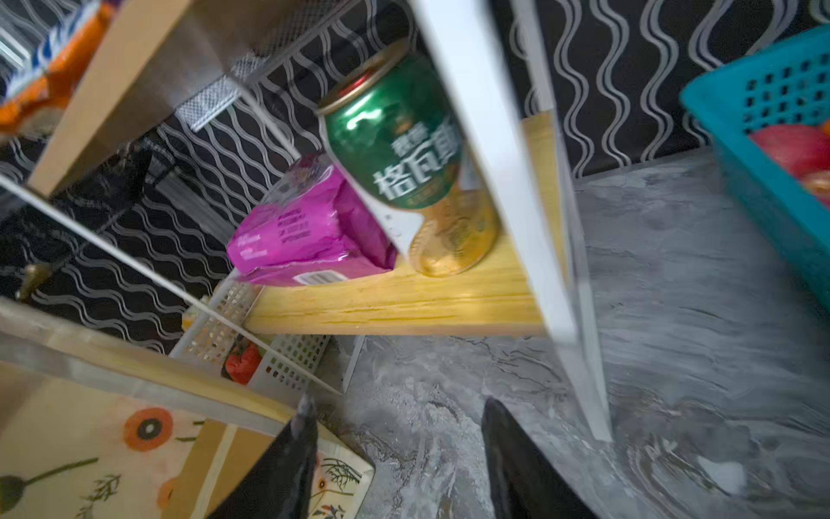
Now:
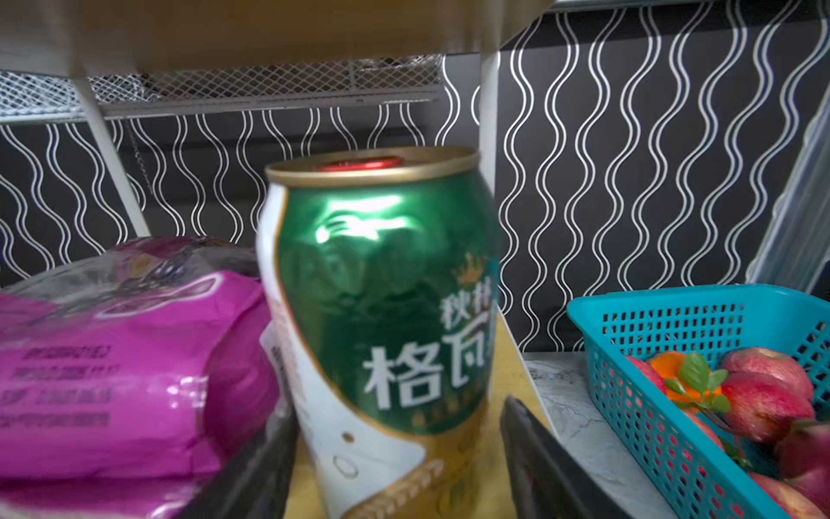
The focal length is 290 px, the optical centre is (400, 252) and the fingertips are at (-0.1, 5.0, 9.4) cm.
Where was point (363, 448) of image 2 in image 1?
[395, 221]
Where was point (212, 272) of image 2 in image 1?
[329, 166]
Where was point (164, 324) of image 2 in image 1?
[315, 194]
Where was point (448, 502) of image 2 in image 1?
[450, 242]
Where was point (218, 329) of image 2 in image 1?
[335, 190]
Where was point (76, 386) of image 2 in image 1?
[296, 223]
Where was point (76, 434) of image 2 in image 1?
[304, 240]
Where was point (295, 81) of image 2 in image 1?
out of view
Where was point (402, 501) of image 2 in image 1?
[424, 243]
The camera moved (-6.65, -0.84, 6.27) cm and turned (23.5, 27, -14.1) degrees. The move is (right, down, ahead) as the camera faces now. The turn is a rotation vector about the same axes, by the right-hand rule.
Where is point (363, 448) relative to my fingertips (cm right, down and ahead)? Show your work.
Match in image 1: (395, 221)
Lens distortion: small
With the camera's turn undone = (395, 221) rotated by (-23.5, -27, 14.1) degrees = (235, 328)
Disparity in x = 235 − 363 = -128 px
Pixels from centre = 235 − 400 = -165 px
Depth = (focal length × move right − pixels from centre × move ahead) ÷ disparity = (290 × (-6.65) − (-165) × 6.27) ÷ (-128) = (-1928.5 − (-1034.55)) ÷ (-128) = -893.95 ÷ (-128) = 7.0 cm
Right of the camera ≈ -0.9 cm
Down from the camera ≈ 4.5 cm
From the fingertips = (right, down, depth) − fingertips = (-0.9, 4.5, 7.0) − (-0.1, 5.0, 9.4) = (-0.8, -0.5, -2.4) cm
Between the fingers? maybe
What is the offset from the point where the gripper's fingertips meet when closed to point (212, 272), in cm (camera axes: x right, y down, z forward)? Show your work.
Match in image 1: (329, 166)
Lens distortion: small, but non-square pixels can throw off triangulation
Estimated depth ≈ 12.5 cm
Right of the camera = (x − centre x) × depth ÷ focal length = (212 − 400) × 12.5 ÷ 290 = -8.1 cm
Down from the camera = (y − centre y) × depth ÷ focal length = (272 − 252) × 12.5 ÷ 290 = 0.9 cm
From the fingertips = (right, down, depth) − fingertips = (-8.1, 0.9, 12.5) − (-0.1, 5.0, 9.4) = (-8.0, -4.1, 3.1) cm
Between the fingers? no
